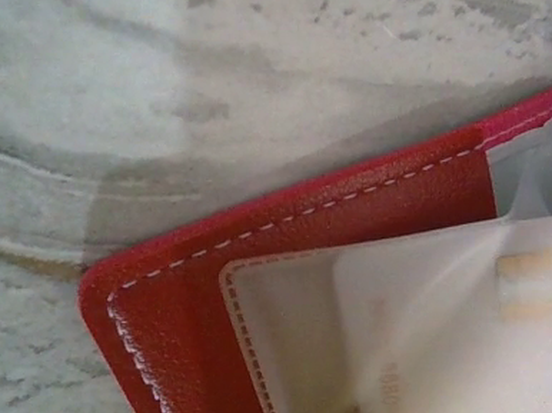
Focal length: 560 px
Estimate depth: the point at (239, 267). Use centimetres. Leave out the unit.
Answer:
7.4
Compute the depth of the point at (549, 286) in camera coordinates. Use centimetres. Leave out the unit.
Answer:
7.7
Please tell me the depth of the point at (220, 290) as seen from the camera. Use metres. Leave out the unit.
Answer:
0.074
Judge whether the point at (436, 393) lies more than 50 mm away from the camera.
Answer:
yes
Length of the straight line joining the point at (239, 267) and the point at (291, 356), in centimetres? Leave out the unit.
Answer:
1.6
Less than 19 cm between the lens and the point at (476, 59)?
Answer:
yes
